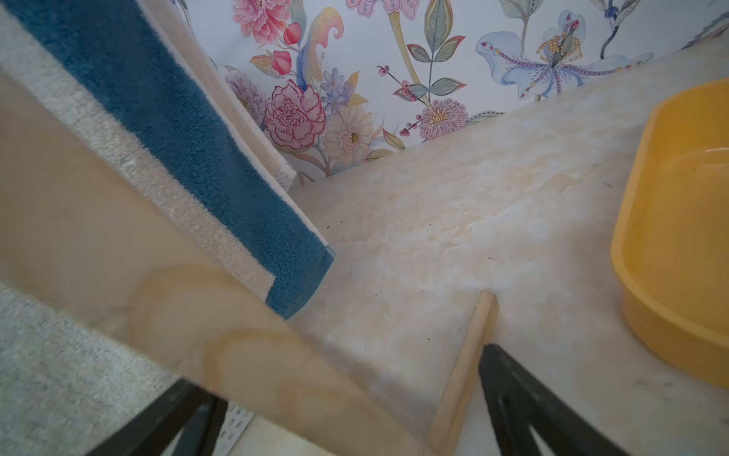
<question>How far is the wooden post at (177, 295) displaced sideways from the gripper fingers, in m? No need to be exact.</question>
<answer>Just about 0.04 m to the left.</answer>
